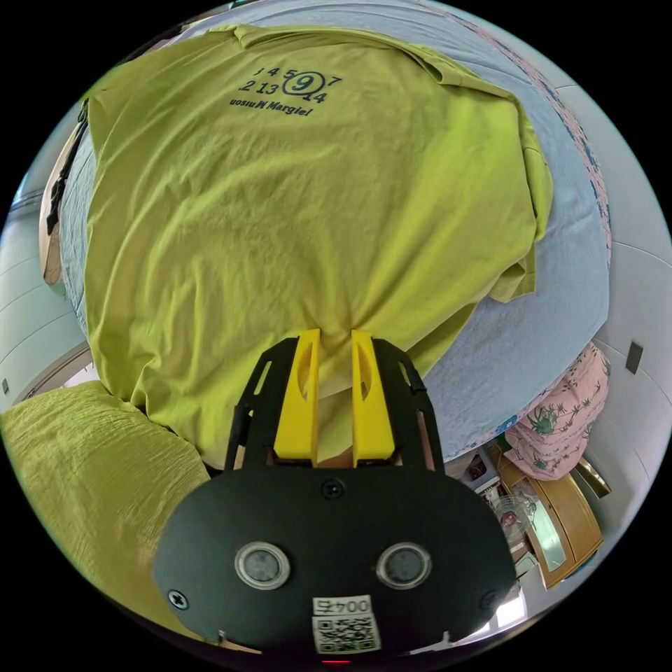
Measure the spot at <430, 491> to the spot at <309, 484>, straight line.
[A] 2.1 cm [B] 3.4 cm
B
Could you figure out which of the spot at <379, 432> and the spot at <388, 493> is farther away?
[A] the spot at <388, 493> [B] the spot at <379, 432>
B
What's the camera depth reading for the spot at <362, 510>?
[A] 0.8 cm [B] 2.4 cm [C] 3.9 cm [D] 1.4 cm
C
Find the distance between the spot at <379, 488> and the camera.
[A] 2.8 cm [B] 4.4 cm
B
